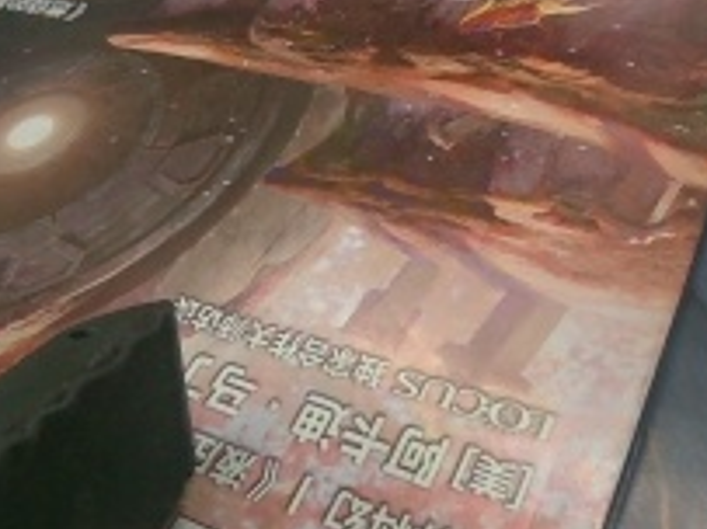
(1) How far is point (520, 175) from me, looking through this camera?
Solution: 11.1 centimeters
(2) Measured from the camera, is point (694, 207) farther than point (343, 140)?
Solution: No
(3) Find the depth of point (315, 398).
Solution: 9.9 centimeters
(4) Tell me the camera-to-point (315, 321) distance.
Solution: 10.7 centimeters
